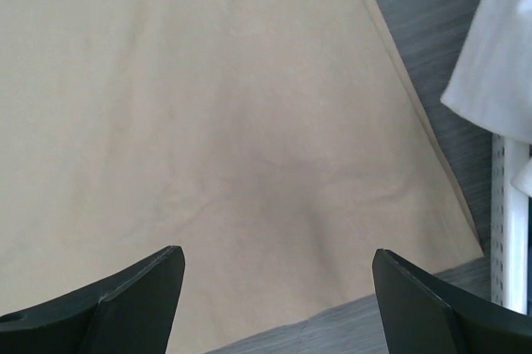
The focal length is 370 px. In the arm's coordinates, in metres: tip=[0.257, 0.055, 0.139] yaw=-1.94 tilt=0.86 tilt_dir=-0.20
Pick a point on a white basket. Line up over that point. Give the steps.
White basket: at (509, 153)
Where the gripper would land: (310, 233)
Error right in the image: about 0.102 m
Error up in the image: about 0.047 m
Image right, in the arm's axes = (cos(yaw), sin(yaw)) = (cos(-1.94), sin(-1.94)) = (-0.361, -0.933)
Image up, in the arm's axes = (-sin(yaw), cos(yaw)) = (0.933, -0.361)
Move = error right * image right + error up * image up = 0.102 * (-0.361, -0.933) + 0.047 * (0.933, -0.361) = (0.007, -0.112) m
Target = tip + move = (0.257, 0.055) + (0.007, -0.112) = (0.264, -0.057) m
Length of the move = sqrt(0.007^2 + (-0.112)^2) = 0.112 m
Already lined up (within 0.02 m)? 0.112 >= 0.02, so no
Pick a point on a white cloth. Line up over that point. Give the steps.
White cloth: at (516, 83)
Where the gripper would land: (310, 233)
Error right in the image: about 0.100 m
Error up in the image: about 0.075 m
Image right, in the arm's axes = (cos(yaw), sin(yaw)) = (cos(-1.94), sin(-1.94)) = (-0.361, -0.933)
Image up, in the arm's axes = (-sin(yaw), cos(yaw)) = (0.933, -0.361)
Move = error right * image right + error up * image up = 0.100 * (-0.361, -0.933) + 0.075 * (0.933, -0.361) = (0.034, -0.120) m
Target = tip + move = (0.257, 0.055) + (0.034, -0.120) = (0.291, -0.065) m
Length of the move = sqrt(0.034^2 + (-0.120)^2) = 0.125 m
Already lined up (within 0.02 m)? 0.125 >= 0.02, so no
